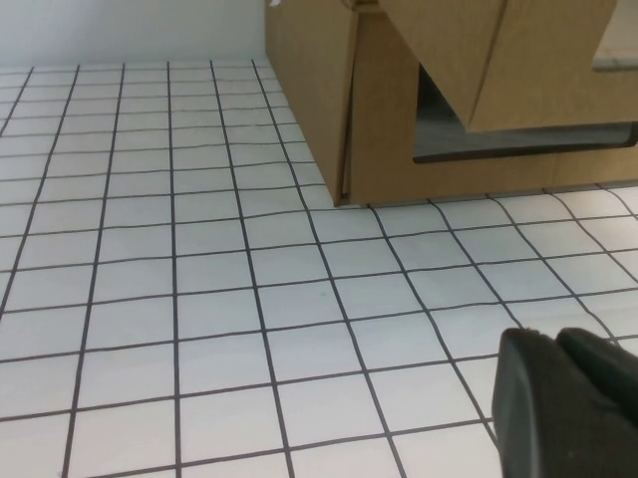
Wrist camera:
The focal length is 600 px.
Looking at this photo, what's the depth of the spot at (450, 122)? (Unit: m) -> 0.425 metres
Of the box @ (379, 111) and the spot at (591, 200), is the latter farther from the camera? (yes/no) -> Yes
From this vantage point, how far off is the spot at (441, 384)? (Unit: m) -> 0.310 metres
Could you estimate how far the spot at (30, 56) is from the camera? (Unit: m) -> 0.640 metres
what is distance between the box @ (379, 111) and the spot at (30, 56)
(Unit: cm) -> 43.1 centimetres
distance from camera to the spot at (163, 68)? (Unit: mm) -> 662 millimetres
